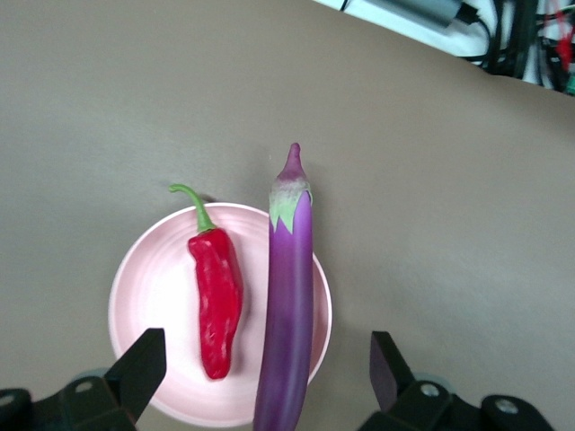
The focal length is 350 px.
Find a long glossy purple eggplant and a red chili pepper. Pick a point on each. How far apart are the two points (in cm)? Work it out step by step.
Long glossy purple eggplant: at (284, 374), depth ~ 27.2 cm
Red chili pepper: at (218, 274), depth ~ 29.5 cm
Offset across the image ~ 9.4 cm
Depth offset = 29.5 - 27.2 = 2.3 cm
Total distance = sqrt(offset across the image**2 + depth offset**2) = sqrt(9.4**2 + 2.3**2) = 9.7 cm
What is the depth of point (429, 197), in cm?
33.8
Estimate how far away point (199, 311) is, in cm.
30.0
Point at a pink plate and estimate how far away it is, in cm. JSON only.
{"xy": [154, 289], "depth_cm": 32.8}
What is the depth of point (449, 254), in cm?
33.7
